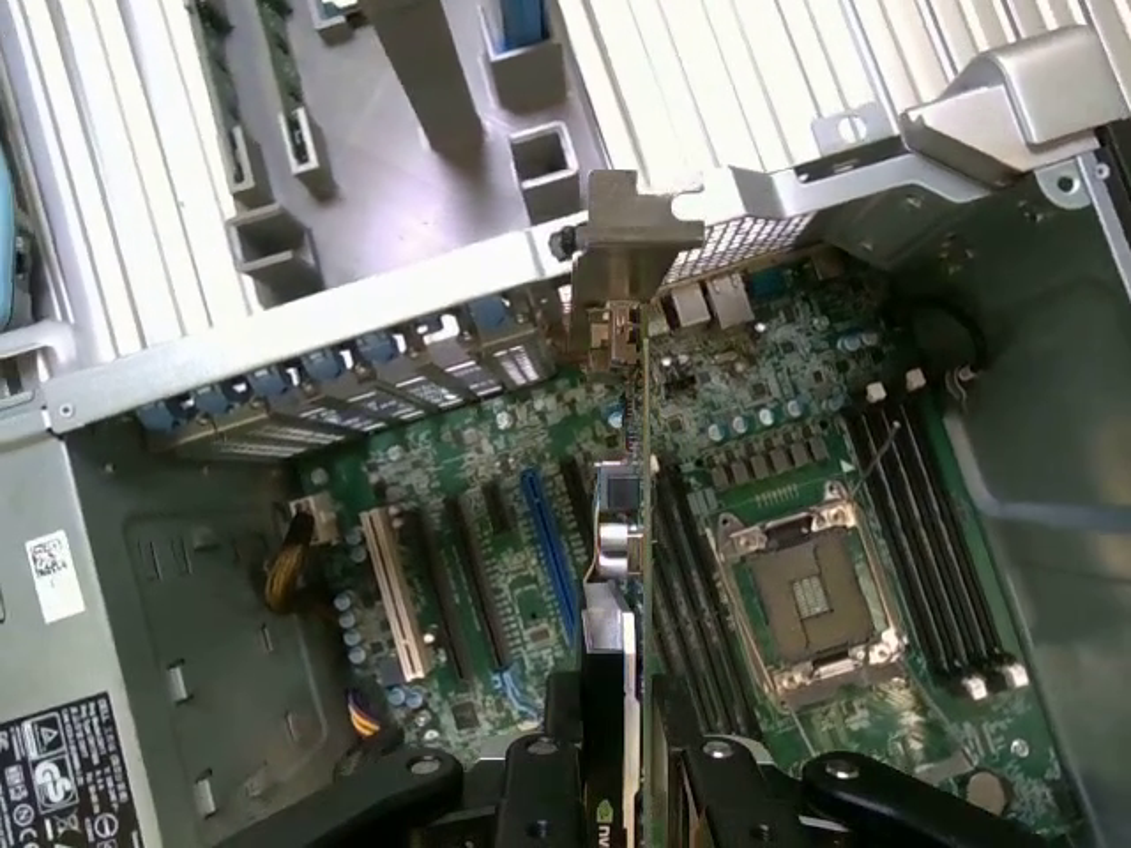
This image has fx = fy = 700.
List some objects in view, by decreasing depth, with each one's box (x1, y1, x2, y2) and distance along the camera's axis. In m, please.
- black RAM slot: [403, 511, 474, 680]; 0.354 m
- black RAM slot: [558, 458, 594, 555]; 0.347 m
- green computer motherboard: [302, 261, 1078, 836]; 0.347 m
- black RAM slot: [656, 466, 762, 738]; 0.345 m
- black RAM slot: [654, 534, 735, 733]; 0.341 m
- black RAM slot: [445, 496, 509, 670]; 0.341 m
- black RAM slot: [866, 406, 972, 675]; 0.341 m
- silver CPU socket: [716, 482, 907, 708]; 0.340 m
- black RAM slot: [846, 417, 958, 677]; 0.337 m
- black RAM slot: [905, 398, 1013, 666]; 0.331 m

